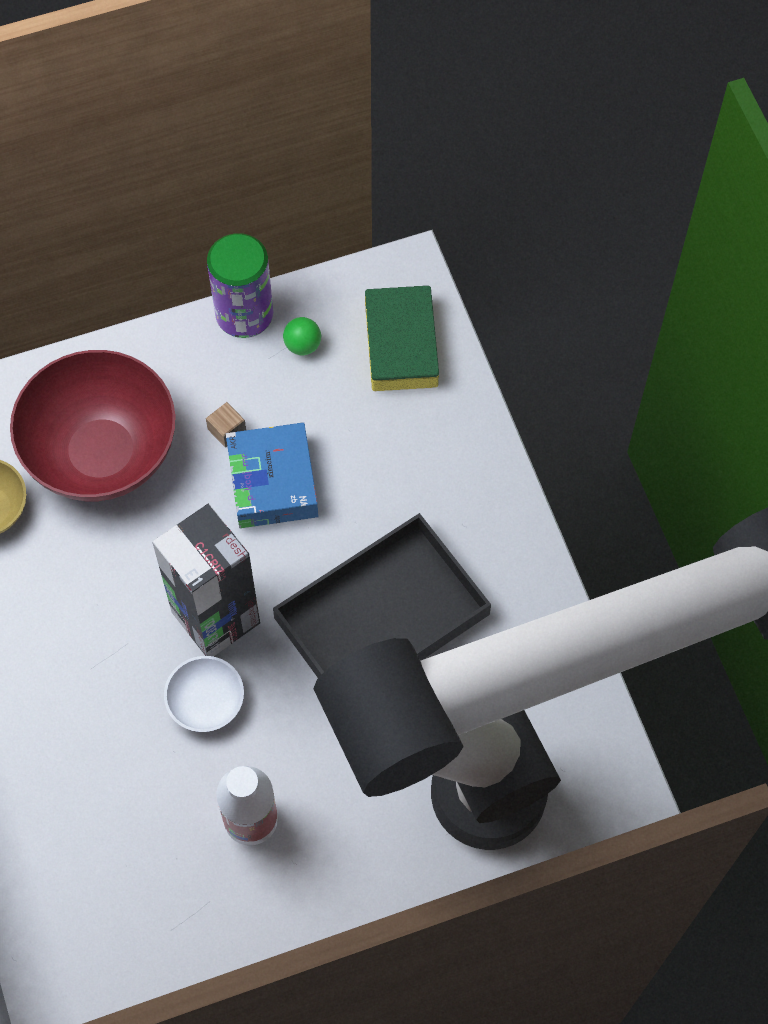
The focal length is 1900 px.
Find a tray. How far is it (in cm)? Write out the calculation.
Position in the image: (384, 599)
Edges: (306, 660), (458, 562)
Span in the image = √((458 - 306)² + (660 - 562)²) = 181 px
True span ≈ 19.3 cm
Distance from the camera = focal length · true span / span in the image = 1900 · 19.3 / 181 = 202.6 cm
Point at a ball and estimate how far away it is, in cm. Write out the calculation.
Position in the image: (302, 336)
Edges: (283, 336), (320, 336)
Span in the image = 320 - 283 = 37 px
True span ≈ 4.1 cm
Distance from the camera = focal length · true span / span in the image = 1900 · 4.1 / 37 = 210.5 cm
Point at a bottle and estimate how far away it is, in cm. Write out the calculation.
Position in the image: (247, 805)
Edges: (220, 811), (274, 800)
Span in the image = √((274 - 220)² + (811 - 800)²) = 55 px
True span ≈ 5.3 cm
Distance from the camera = focal length · true span / span in the image = 1900 · 5.3 / 55 = 183.1 cm
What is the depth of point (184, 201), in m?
2.430
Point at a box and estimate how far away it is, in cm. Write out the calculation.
Position in the image: (272, 475)
Edges: (265, 428), (279, 522)
Span in the image = √((279 - 265)² + (522 - 428)²) = 95 px
True span ≈ 10.4 cm
Distance from the camera = focal length · true span / span in the image = 1900 · 10.4 / 95 = 208.0 cm
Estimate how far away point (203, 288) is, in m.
2.631
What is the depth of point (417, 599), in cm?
201.9
